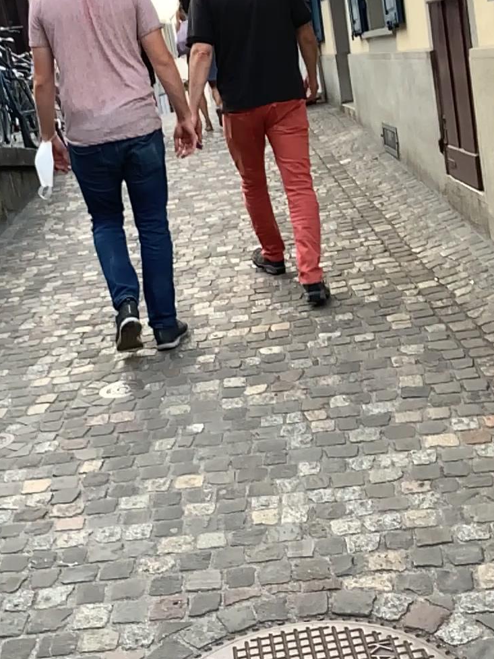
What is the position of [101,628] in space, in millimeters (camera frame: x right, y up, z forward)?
(-359, -737, 2665)

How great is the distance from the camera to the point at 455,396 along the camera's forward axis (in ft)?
12.2

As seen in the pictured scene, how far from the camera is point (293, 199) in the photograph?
491cm

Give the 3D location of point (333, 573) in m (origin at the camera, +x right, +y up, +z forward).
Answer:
(0.22, -0.62, 2.76)

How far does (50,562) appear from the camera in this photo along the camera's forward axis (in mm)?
3011

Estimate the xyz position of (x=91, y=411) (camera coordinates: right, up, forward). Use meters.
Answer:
(-0.59, -0.31, 4.09)

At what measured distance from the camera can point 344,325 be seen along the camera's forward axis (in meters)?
4.61

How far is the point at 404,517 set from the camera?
2969 millimetres

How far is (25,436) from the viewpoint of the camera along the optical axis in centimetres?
395

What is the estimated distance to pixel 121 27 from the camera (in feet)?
14.3

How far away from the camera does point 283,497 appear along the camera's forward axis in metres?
3.19

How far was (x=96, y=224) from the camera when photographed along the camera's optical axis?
180 inches
